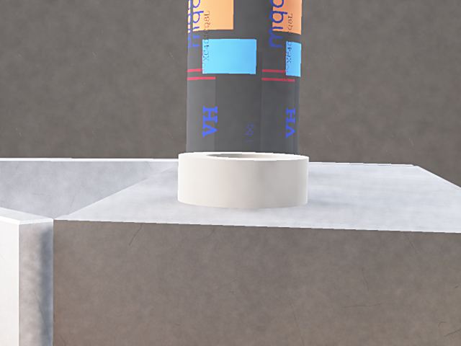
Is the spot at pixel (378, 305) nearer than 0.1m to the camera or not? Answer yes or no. no
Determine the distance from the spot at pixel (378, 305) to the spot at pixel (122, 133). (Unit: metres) 3.33m
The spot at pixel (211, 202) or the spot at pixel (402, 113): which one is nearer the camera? the spot at pixel (211, 202)
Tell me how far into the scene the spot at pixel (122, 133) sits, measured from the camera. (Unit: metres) 3.55m
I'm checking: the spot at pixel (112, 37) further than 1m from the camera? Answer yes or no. yes
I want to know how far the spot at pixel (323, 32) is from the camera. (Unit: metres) 3.43m
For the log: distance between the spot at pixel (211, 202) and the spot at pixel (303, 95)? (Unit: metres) 3.16m
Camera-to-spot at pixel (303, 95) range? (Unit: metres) 3.46m
